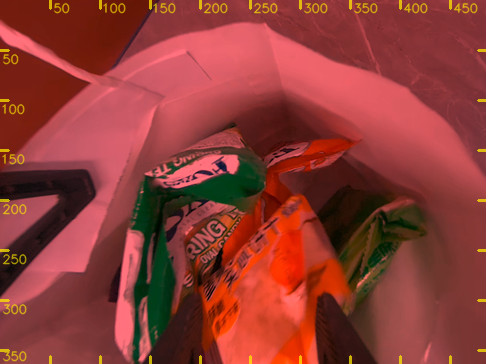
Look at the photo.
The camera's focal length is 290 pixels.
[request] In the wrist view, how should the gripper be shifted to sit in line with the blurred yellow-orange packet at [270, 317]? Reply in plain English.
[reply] 0.005 m right and 0.034 m down should do it.
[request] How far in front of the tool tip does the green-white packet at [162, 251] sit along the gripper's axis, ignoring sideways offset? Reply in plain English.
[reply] Approx. 0.036 m.
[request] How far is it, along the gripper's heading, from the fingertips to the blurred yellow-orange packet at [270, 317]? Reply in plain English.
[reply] 0.021 m ahead.
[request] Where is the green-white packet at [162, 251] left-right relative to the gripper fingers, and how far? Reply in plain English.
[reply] About 0.045 m left, I think.
